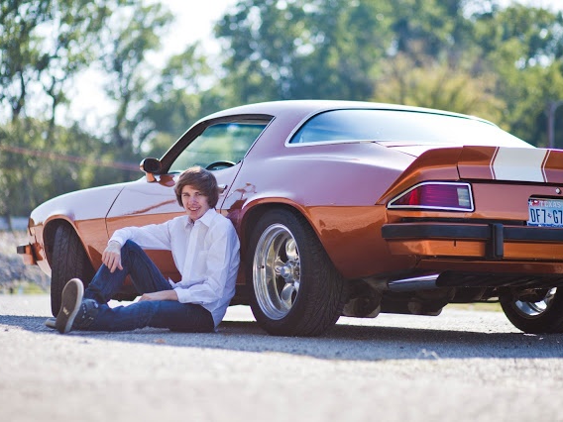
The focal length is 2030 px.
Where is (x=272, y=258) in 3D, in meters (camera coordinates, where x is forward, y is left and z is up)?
(12.08, 0.06, -0.28)

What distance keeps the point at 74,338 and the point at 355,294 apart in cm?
201

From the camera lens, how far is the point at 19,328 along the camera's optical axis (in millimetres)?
12353

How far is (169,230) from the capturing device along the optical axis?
13.0 m

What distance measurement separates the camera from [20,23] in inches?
2947

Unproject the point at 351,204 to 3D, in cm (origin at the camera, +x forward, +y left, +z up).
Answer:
(1094, -38, 3)

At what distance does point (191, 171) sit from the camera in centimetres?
1264

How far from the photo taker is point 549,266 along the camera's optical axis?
11.1 metres

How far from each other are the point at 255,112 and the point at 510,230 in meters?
3.24

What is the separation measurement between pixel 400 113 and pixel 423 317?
7260mm

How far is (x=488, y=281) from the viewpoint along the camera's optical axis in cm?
1102

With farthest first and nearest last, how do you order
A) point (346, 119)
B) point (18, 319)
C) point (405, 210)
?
point (18, 319) → point (346, 119) → point (405, 210)

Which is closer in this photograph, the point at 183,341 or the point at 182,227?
the point at 183,341

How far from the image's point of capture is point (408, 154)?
1093cm

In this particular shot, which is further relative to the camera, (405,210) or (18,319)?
(18,319)

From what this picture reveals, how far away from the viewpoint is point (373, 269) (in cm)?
1097

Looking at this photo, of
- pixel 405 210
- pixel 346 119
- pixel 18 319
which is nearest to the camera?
pixel 405 210

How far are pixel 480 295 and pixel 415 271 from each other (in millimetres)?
1301

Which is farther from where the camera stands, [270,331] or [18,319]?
[18,319]

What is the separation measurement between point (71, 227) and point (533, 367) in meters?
6.62

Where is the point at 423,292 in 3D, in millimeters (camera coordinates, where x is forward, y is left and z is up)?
(11618, -815, -469)

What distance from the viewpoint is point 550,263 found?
36.3 ft

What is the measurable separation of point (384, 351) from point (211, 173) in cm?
252
